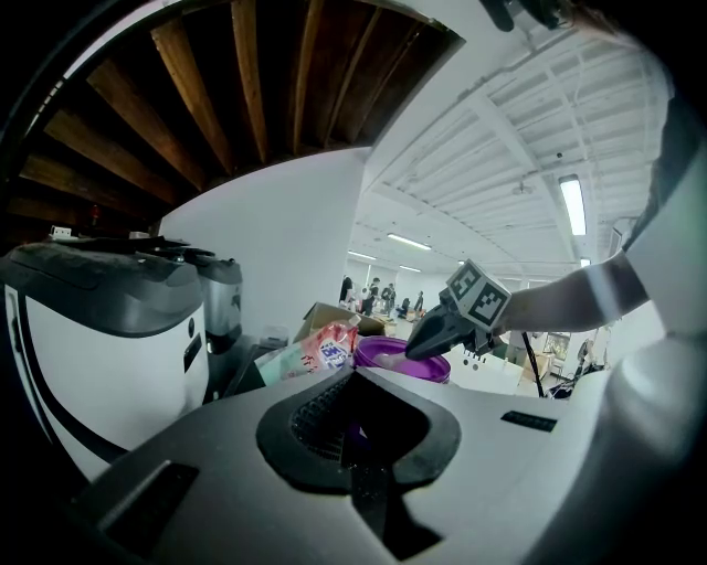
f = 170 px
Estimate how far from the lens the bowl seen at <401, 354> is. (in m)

I'd estimate 0.295 m.

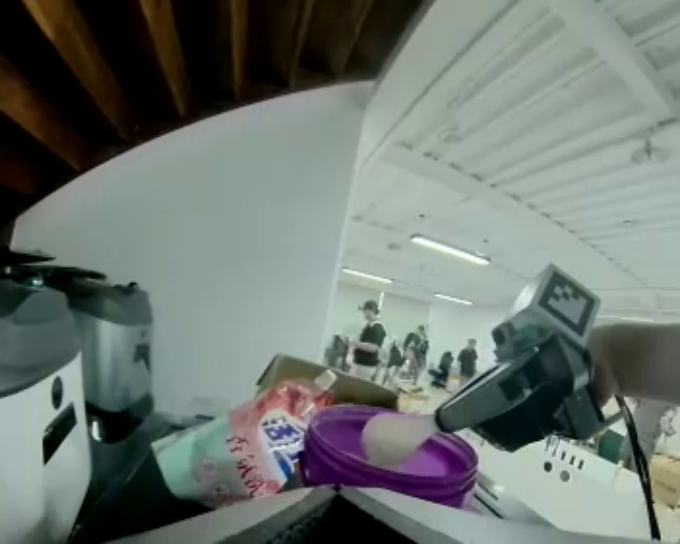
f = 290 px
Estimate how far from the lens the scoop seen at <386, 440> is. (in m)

I'd estimate 0.219 m.

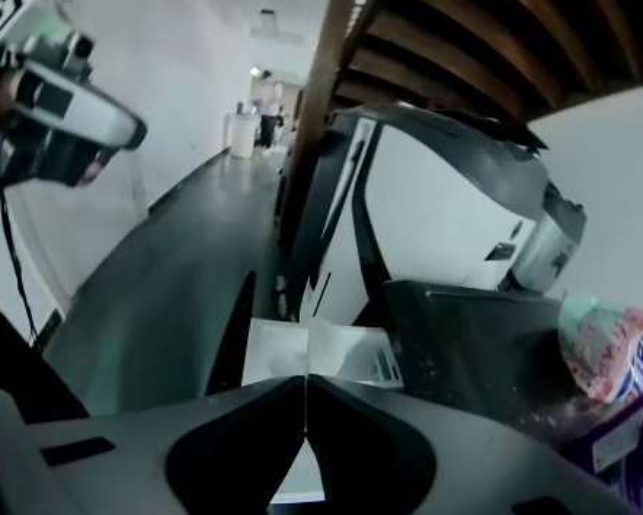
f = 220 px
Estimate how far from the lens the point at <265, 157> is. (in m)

I'd estimate 4.043 m.

